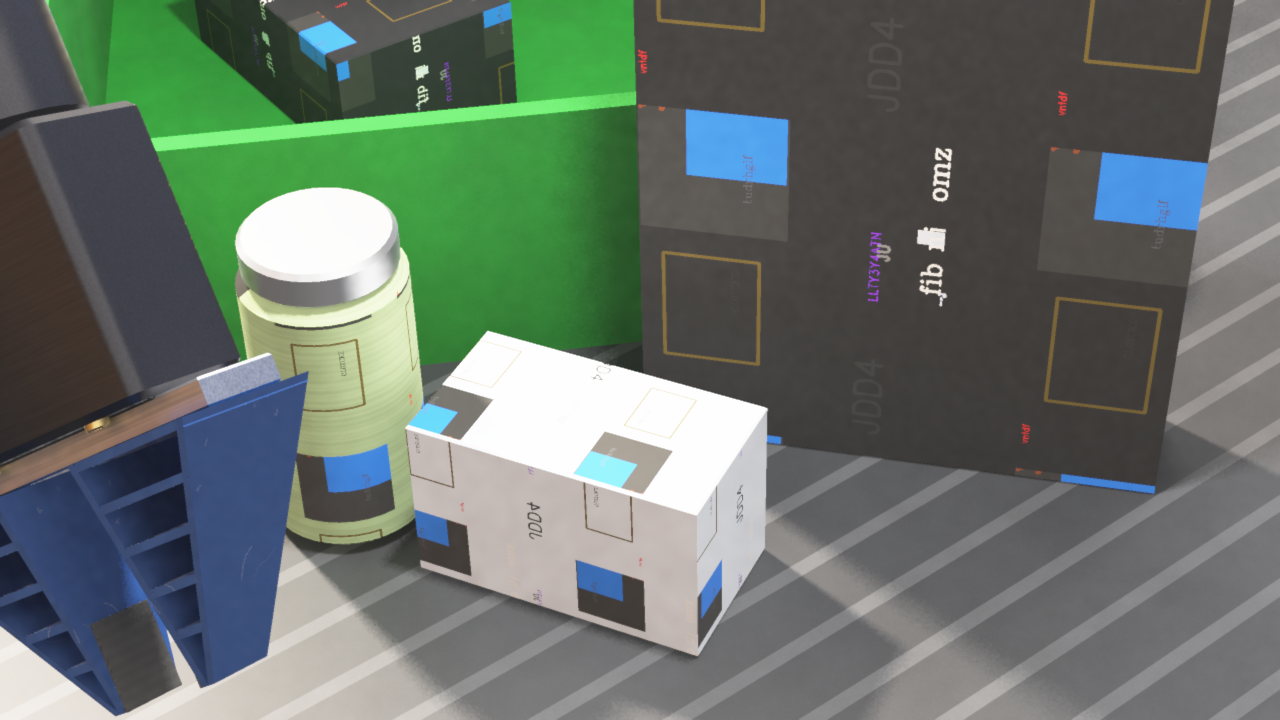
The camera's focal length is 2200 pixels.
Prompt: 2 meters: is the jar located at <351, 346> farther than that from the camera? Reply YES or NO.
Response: NO

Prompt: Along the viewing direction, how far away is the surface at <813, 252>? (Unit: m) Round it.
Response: around 0.84 meters

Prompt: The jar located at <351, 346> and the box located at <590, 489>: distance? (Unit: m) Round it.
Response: around 0.10 meters

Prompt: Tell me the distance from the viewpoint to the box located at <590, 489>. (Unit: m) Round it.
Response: around 0.78 meters

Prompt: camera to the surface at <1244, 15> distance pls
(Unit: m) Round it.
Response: around 1.17 meters

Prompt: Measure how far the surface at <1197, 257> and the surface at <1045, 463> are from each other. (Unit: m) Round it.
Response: around 0.18 meters

